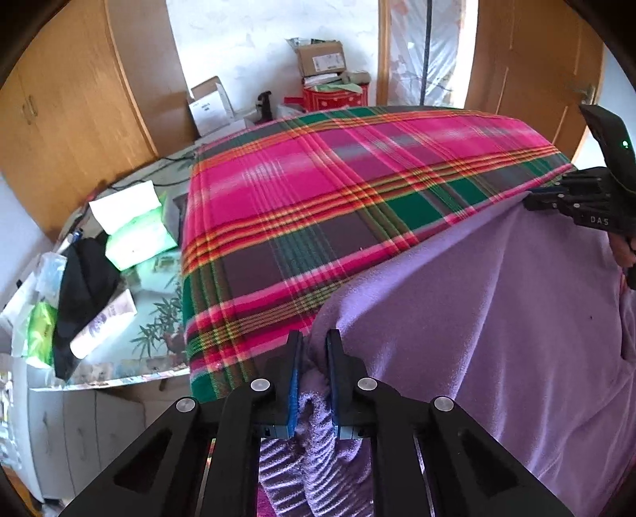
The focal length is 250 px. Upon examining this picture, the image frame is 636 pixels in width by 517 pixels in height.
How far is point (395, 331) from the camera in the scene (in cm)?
12.6

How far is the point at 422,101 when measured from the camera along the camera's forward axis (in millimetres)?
1309

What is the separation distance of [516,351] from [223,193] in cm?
26.6

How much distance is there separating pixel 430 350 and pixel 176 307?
0.31 m

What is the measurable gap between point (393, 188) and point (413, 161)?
0.200 ft

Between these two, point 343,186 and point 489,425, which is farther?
point 343,186

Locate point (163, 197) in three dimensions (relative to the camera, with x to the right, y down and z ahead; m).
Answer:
(-0.258, -0.129, 0.340)

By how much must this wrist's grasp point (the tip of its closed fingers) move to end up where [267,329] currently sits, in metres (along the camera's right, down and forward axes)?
(-0.029, -0.001, 0.009)

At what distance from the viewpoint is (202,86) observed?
0.82 metres

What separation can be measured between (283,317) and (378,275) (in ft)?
0.20

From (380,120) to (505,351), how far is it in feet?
1.06

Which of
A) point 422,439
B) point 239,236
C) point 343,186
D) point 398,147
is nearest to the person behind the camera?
point 422,439

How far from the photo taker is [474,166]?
22.8 cm

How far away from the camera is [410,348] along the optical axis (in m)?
0.12

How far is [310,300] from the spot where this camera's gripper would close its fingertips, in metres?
0.03

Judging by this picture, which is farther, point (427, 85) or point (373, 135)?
point (427, 85)

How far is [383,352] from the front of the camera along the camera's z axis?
0.12 meters

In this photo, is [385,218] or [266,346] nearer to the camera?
[266,346]

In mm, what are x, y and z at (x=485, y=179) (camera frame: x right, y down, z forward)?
(192, -107, 215)

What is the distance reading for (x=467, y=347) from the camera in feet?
0.38

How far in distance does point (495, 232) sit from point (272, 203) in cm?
19.3

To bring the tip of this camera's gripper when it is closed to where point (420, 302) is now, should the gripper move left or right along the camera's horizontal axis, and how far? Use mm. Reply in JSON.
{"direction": "right", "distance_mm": 61}

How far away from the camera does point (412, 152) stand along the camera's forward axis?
239 millimetres

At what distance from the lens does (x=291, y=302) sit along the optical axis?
149 mm

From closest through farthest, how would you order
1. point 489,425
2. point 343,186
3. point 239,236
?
point 489,425, point 239,236, point 343,186

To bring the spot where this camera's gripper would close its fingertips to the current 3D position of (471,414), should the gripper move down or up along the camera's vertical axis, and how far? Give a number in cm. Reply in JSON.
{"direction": "down", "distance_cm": 4.0}

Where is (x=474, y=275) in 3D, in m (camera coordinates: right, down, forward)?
(0.107, 0.002, 0.141)
